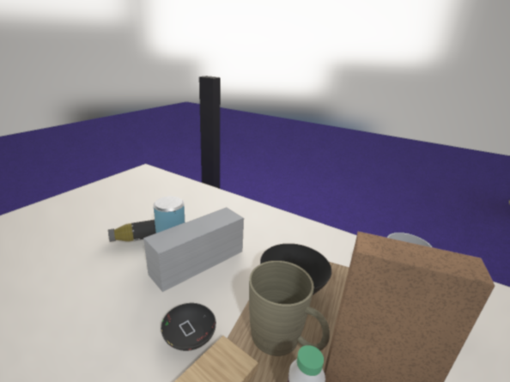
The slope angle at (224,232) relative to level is 90°.
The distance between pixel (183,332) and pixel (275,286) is 171 millimetres.
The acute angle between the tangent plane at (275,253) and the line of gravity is 24°.
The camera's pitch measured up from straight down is 64°.
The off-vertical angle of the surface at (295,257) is 28°.
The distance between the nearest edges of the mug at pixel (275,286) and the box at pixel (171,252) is 154 millimetres.
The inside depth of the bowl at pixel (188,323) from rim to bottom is 23 millimetres.
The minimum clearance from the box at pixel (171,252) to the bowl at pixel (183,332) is 69 millimetres.
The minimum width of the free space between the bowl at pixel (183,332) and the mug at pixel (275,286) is 55 millimetres.
